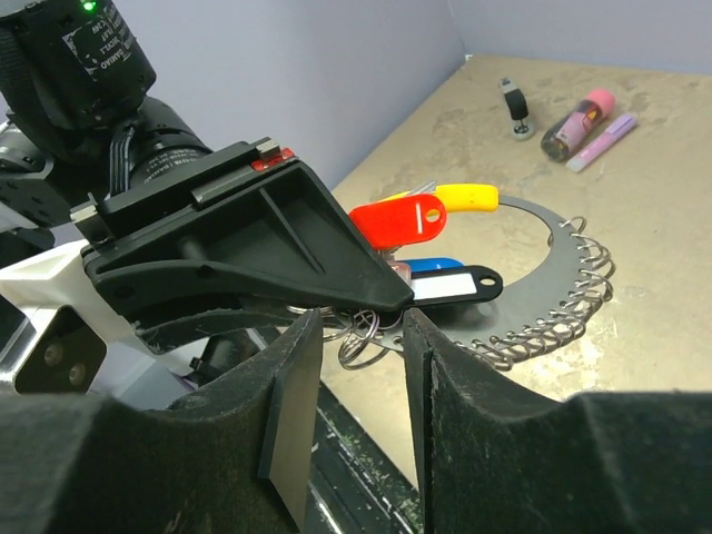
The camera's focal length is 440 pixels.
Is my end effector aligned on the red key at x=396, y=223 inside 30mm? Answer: yes
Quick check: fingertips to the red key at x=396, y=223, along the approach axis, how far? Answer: The red key at x=396, y=223: 5.2cm.
